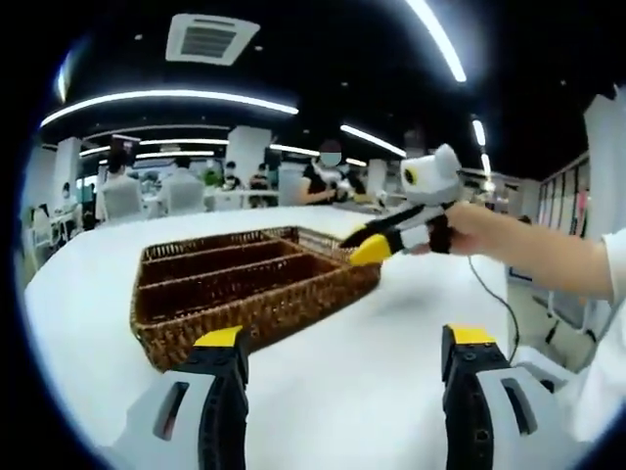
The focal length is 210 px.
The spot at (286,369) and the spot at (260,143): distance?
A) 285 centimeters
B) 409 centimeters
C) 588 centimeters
B)
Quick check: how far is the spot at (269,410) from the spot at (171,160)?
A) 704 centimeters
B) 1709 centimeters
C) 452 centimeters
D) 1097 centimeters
C)
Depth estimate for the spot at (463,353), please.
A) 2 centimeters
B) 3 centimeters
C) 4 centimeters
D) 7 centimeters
D)
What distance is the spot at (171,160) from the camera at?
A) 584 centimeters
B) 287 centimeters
B)
